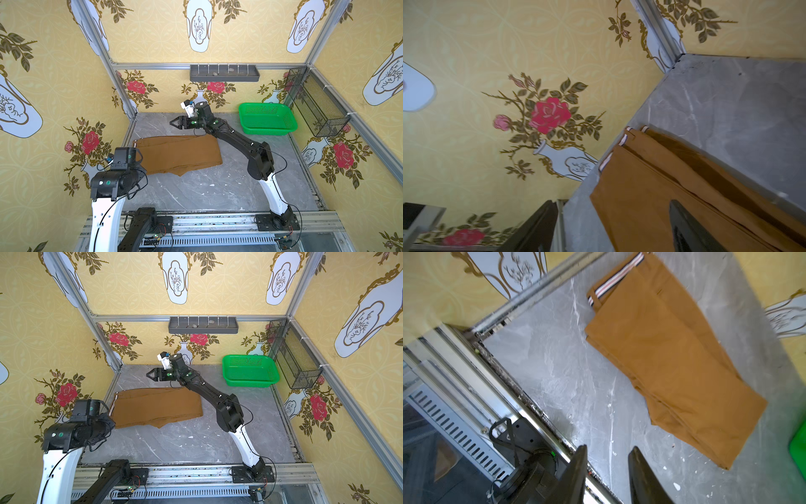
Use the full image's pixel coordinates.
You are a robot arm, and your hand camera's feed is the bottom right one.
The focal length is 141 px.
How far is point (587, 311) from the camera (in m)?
0.34
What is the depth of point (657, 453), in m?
0.37
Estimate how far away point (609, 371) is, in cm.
34.4
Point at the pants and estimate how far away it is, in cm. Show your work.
Pixel: (675, 356)
Endpoints: (605, 275), (741, 449)
Size in pixels = √((741 - 605)² + (449 - 275)²) = 221 px
True size ≈ 54.6 cm
Distance from the camera = focal length × true size / size in pixels = 141 × 54.6 / 221 = 34.8 cm
